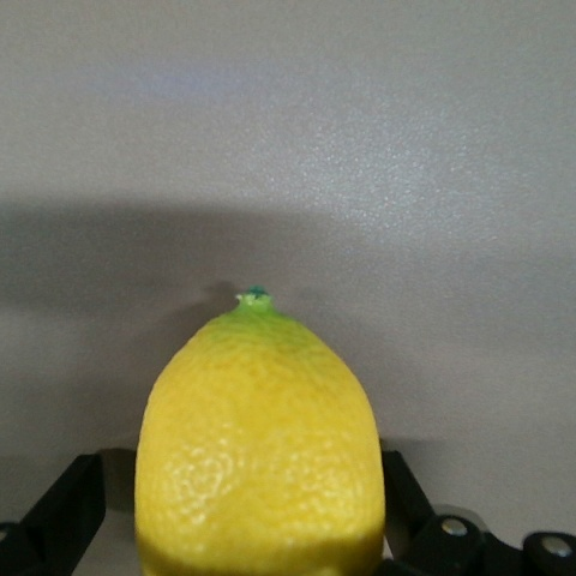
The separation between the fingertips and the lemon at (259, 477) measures 3 in.
